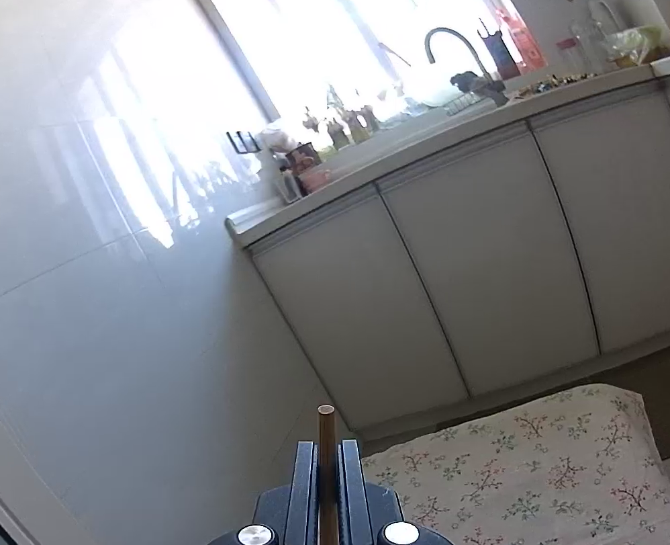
Operator: Which is the more distant of the wooden stick at (x=325, y=433) and the floral cloth at (x=554, y=498)?
Robot: The floral cloth.
Operator: What distance separates point (x=635, y=371) from the floral cloth at (x=554, y=498)? A rough figure will do.
Robot: 0.79 metres.
Operator: Out of the glossy wall at (x=72, y=230) and point (x=6, y=316), which is closer in?
Robot: Point (x=6, y=316).
Operator: Give the depth of point (x=247, y=355) relative to the camera. A rough figure will do.
Robot: 0.97 metres.
Operator: How much distance separates the camera from point (x=619, y=420)? A rough figure will do.
Robot: 0.46 metres.
Operator: How far away does point (x=536, y=38) sit from the point where this was shot? A rough figure will do.
Robot: 1.20 metres.
